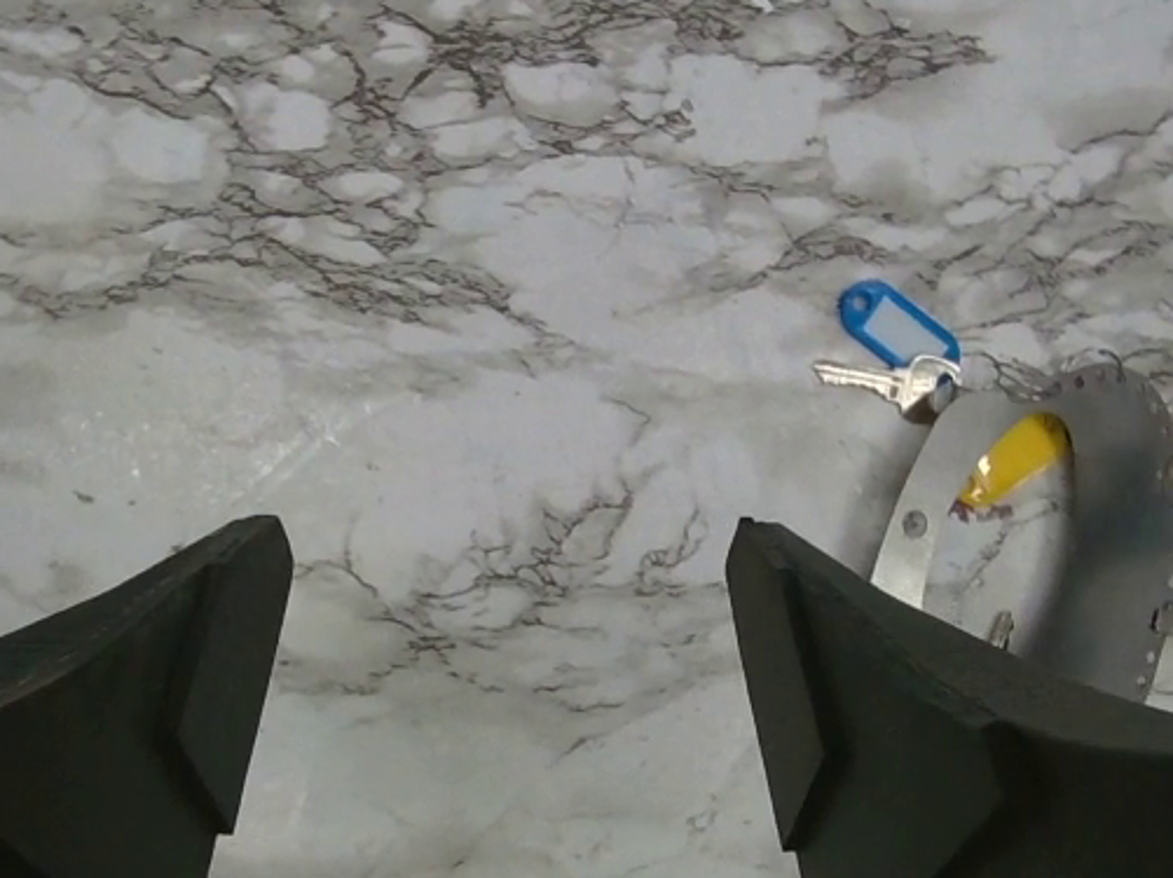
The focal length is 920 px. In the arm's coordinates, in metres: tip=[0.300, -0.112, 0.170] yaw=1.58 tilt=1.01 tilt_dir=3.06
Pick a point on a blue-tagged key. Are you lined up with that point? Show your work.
Blue-tagged key: at (886, 321)
Spot straight below the gripper: (462, 542)
Gap right in the image: about 0.150 m
Gap up in the image: about 0.078 m
Image right, in the arm's axes = (cos(yaw), sin(yaw)) = (cos(1.58), sin(1.58)) = (-0.009, 1.000)
Image up, in the arm's axes = (-sin(yaw), cos(yaw)) = (-1.000, -0.009)
Move = gap right * image right + gap up * image up = 0.150 * (-0.009, 1.000) + 0.078 * (-1.000, -0.009) = (-0.079, 0.149) m
New position = tip + move = (0.300, -0.112) + (-0.079, 0.149) = (0.221, 0.037) m
Length of the move = sqrt((-0.079)^2 + 0.149^2) = 0.169 m
Lined up (within 0.02 m)? 0.169 >= 0.02, so no
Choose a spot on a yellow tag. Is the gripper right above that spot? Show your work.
Yellow tag: at (1038, 439)
Spot straight below the gripper: (462, 542)
Gap right in the image: about 0.204 m
Gap up in the image: about 0.036 m
Image right, in the arm's axes = (cos(yaw), sin(yaw)) = (cos(1.58), sin(1.58)) = (-0.009, 1.000)
Image up, in the arm's axes = (-sin(yaw), cos(yaw)) = (-1.000, -0.009)
Move = gap right * image right + gap up * image up = 0.204 * (-0.009, 1.000) + 0.036 * (-1.000, -0.009) = (-0.038, 0.204) m
New position = tip + move = (0.300, -0.112) + (-0.038, 0.204) = (0.262, 0.092) m
Length of the move = sqrt((-0.038)^2 + 0.204^2) = 0.208 m
Lined up (within 0.02 m)? 0.208 >= 0.02, so no
